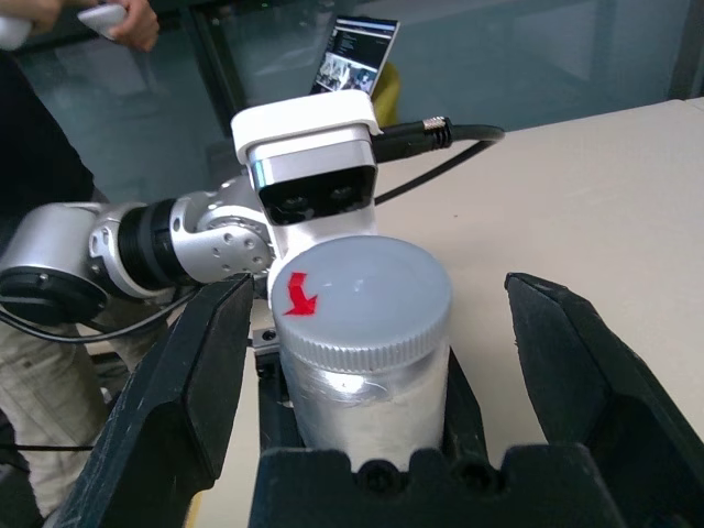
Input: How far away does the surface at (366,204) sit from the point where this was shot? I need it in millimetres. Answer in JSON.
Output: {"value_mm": 186}
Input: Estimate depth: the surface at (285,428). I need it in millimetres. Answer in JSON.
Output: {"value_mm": 150}
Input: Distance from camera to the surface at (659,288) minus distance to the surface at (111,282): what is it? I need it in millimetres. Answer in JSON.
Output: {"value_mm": 90}
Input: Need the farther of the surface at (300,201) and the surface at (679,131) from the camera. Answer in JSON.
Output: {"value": "surface at (679,131)"}
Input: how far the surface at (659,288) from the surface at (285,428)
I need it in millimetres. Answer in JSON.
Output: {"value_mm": 379}
